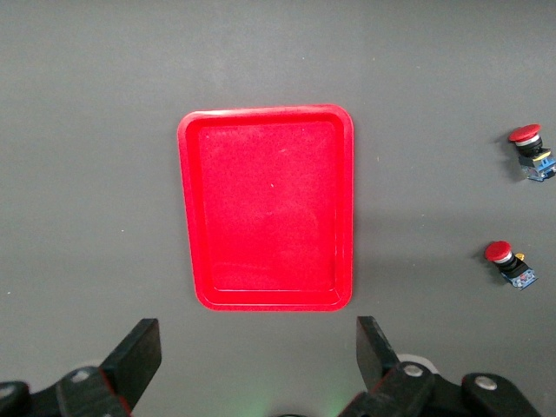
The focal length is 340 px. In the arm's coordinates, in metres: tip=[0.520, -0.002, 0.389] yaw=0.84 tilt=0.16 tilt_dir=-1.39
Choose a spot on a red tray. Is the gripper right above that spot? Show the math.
Red tray: pixel (267, 173)
Spot straight below the gripper: (297, 199)
Error right in the image ≈ -0.048 m
Error up in the image ≈ 0.042 m
Image right, in the arm's axes = (cos(yaw), sin(yaw)) = (cos(0.84), sin(0.84)) = (0.667, 0.745)
Image up, in the arm's axes = (-sin(yaw), cos(yaw)) = (-0.745, 0.667)
Move = error right · image right + error up · image up = -0.048 · (0.667, 0.745) + 0.042 · (-0.745, 0.667) = (-0.063, -0.008) m
Goal = tip + move = (0.520, -0.002) + (-0.063, -0.008) = (0.457, -0.010) m
Distance to move = √((-0.063)² + (-0.008)²) = 0.064 m
Lined up (within 0.02 m)? 0.064 ≥ 0.02, so no
